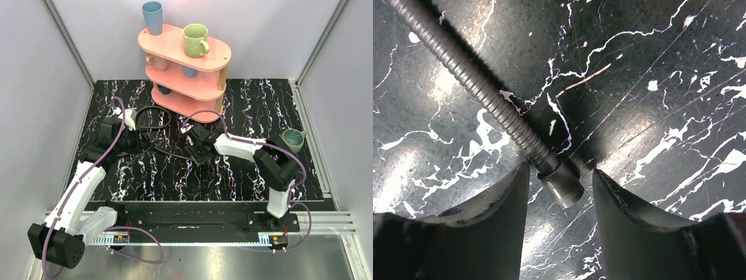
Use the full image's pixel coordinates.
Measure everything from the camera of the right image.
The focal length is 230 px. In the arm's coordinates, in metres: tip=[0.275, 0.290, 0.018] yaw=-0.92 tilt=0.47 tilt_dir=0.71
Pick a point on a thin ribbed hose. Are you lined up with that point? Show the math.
Thin ribbed hose: at (472, 81)
Spot straight below the gripper: (559, 172)
Offset right in the image ≈ -0.046 m
Offset up in the image ≈ 0.059 m
Image right, in the arm's axes = (cos(yaw), sin(yaw)) = (cos(-0.92), sin(-0.92)) = (0.606, -0.796)
Image up, in the arm's axes = (-sin(yaw), cos(yaw)) = (0.796, 0.606)
Move = offset right × image right + offset up × image up = -0.046 × (0.606, -0.796) + 0.059 × (0.796, 0.606) = (0.019, 0.072) m
Target = tip + move = (0.275, 0.290) + (0.019, 0.072) = (0.294, 0.362) m
Distance to move = √(0.019² + 0.072²) = 0.074 m
Lined up (within 0.02 m)? 0.074 ≥ 0.02, so no
